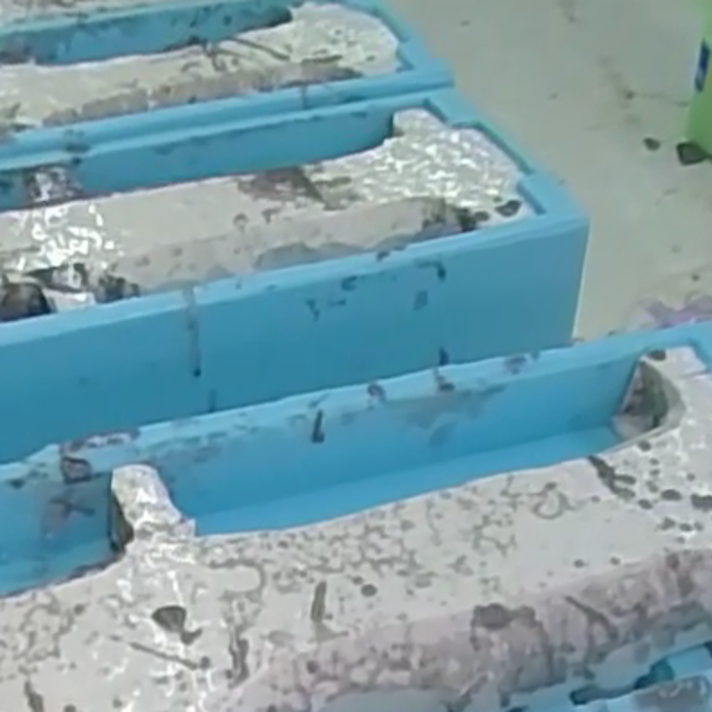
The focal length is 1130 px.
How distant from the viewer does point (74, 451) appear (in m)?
0.384

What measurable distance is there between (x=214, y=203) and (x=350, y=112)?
119 millimetres

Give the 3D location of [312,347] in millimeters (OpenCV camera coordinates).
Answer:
(-19, -4, 510)

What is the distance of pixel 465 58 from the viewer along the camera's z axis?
2.999 ft

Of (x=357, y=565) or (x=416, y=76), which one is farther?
(x=416, y=76)

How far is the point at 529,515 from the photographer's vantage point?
371 millimetres

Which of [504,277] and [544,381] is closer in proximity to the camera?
[544,381]

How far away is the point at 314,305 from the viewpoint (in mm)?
498

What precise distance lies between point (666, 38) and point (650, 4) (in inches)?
2.68

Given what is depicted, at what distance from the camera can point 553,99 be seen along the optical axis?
0.879m

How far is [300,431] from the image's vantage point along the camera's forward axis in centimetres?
40.5

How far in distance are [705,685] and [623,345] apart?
15.4 centimetres

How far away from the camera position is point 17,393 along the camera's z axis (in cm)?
46.7

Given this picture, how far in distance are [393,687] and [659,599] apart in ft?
0.298

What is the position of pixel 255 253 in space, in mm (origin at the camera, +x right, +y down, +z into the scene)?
(-47, -48, 533)

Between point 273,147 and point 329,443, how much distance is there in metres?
0.251

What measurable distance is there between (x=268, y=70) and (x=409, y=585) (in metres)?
0.403

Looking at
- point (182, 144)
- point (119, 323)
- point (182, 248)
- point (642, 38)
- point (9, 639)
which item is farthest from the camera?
point (642, 38)

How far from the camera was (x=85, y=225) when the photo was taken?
531mm

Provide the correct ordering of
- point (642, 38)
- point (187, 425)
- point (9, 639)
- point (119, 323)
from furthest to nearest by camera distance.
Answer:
point (642, 38) → point (119, 323) → point (187, 425) → point (9, 639)

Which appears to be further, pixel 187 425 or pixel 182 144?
pixel 182 144

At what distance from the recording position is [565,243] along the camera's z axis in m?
0.528

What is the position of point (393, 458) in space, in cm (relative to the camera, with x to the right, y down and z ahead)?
(1.4, 3.9, 42.7)
